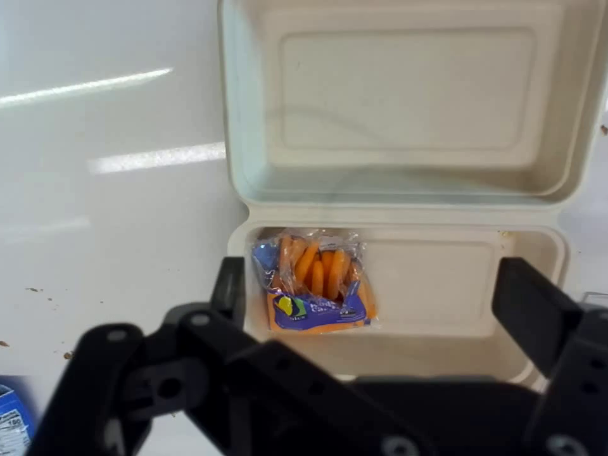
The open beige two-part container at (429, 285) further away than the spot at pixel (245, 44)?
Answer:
Yes
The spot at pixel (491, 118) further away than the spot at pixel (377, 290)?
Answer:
No
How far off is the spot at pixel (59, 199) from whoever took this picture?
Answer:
The spot at pixel (59, 199) sits 372 mm from the camera.
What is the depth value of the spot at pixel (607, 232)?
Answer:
The spot at pixel (607, 232) appears at a camera distance of 360 mm.
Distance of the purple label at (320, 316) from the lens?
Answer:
As far as I can tell, the purple label at (320, 316) is 371 mm from the camera.
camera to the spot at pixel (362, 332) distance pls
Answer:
Seen from the camera, the spot at pixel (362, 332) lies at a depth of 412 mm.
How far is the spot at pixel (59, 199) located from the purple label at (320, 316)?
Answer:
The Euclidean distance from the spot at pixel (59, 199) to the purple label at (320, 316) measures 233 mm.
